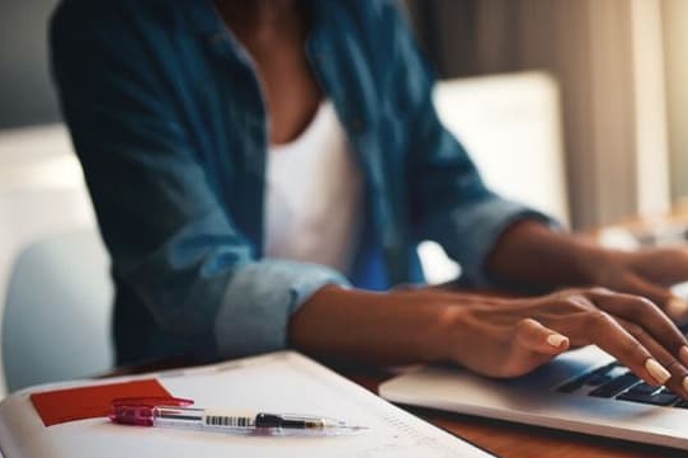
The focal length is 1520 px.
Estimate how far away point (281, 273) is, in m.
1.030
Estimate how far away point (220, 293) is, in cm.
102.4
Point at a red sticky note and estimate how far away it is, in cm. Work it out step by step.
Pixel: (90, 400)
Opposite edges: (36, 410), (163, 386)
Size in the image = sqrt((163 - 36)^2 + (410 - 386)^2) = 129 px
Real size ≈ 7.5 cm
Depth = focal length * real size / size in the image = 1520 * 7.5 / 129 = 88.4 cm
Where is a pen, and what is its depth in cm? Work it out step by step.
Pixel: (221, 418)
Opposite edges: (109, 410), (366, 428)
Size in the image = sqrt((366 - 109)^2 + (428 - 410)^2) = 258 px
Real size ≈ 14.0 cm
Depth = focal length * real size / size in the image = 1520 * 14.0 / 258 = 82.5 cm
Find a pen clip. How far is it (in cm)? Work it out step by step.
Pixel: (142, 409)
Opposite edges: (109, 414), (192, 400)
Size in the image = sqrt((192 - 109)^2 + (414 - 400)^2) = 84 px
Real size ≈ 4.6 cm
Depth = focal length * real size / size in the image = 1520 * 4.6 / 84 = 83.2 cm
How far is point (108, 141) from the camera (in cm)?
109.9
